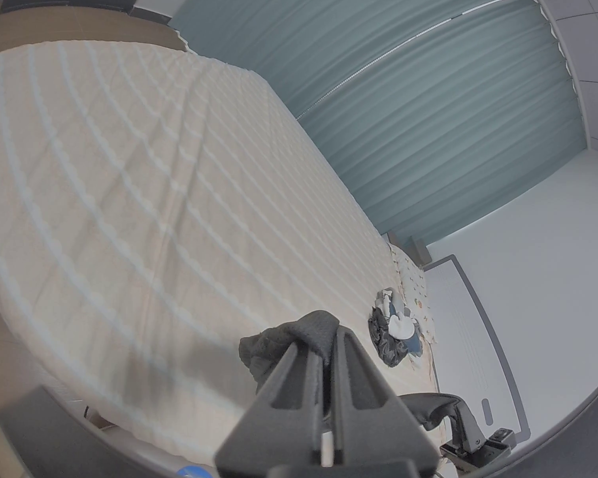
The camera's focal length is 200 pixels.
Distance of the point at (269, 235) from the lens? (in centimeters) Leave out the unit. 50.8
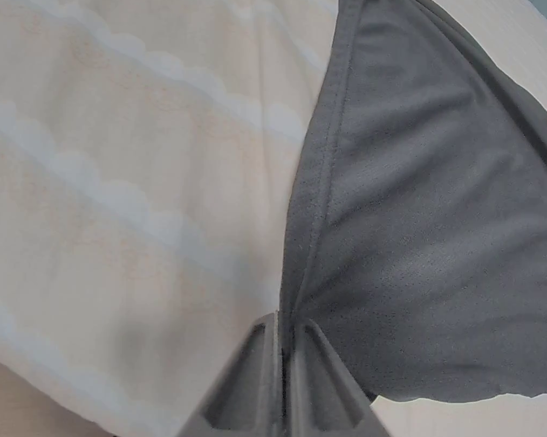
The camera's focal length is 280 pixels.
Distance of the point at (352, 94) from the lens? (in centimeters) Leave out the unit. 15.9
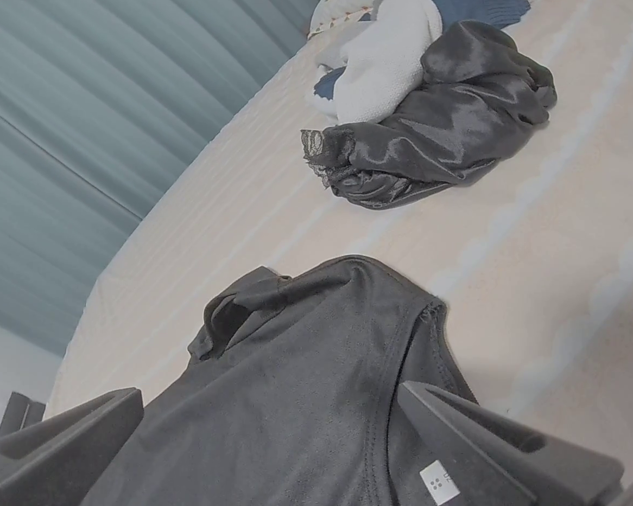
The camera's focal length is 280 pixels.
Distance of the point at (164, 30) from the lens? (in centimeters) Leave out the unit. 97.1
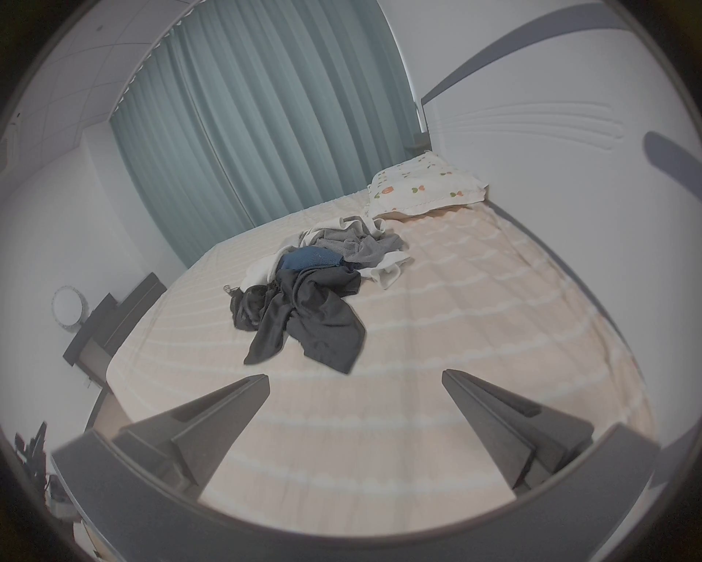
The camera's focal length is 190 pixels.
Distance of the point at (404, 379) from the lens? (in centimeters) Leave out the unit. 24.1
